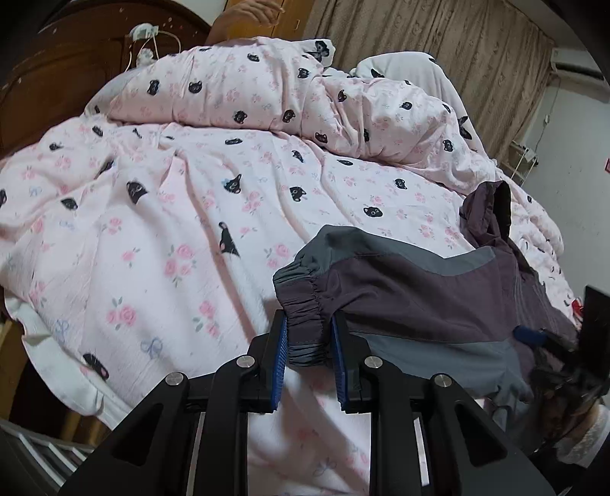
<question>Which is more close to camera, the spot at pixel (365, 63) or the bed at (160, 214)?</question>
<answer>The bed at (160, 214) is closer to the camera.</answer>
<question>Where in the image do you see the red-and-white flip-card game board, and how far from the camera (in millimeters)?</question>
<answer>I can't tell, because I don't see any red-and-white flip-card game board.</answer>
